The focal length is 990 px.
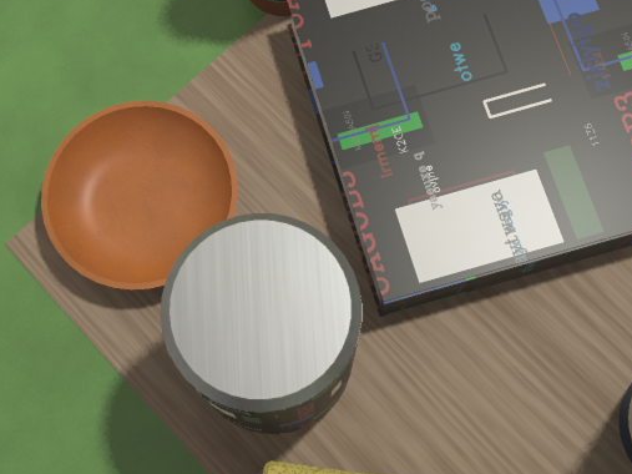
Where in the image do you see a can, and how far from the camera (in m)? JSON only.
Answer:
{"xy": [263, 321], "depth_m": 0.357}

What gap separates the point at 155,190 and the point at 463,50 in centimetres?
16.2

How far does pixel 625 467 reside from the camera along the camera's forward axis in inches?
17.74

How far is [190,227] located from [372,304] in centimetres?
9.5

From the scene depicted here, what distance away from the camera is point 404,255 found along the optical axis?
17.49 inches

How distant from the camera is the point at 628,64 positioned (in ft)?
1.537

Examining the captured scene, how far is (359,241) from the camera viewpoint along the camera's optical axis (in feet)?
1.567

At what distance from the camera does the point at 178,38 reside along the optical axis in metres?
0.509

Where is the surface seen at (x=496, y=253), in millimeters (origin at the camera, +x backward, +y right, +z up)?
(-444, 80, -7)

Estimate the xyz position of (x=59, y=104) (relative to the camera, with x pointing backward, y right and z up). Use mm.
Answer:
(-499, -132, 68)

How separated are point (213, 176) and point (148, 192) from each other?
3.3 cm

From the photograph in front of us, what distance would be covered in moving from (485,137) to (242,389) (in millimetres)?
180

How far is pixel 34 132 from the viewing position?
0.495 metres

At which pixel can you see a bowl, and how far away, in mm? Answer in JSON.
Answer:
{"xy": [136, 191], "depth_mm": 482}

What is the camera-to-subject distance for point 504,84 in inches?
18.35

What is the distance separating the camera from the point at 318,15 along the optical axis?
47.6 cm
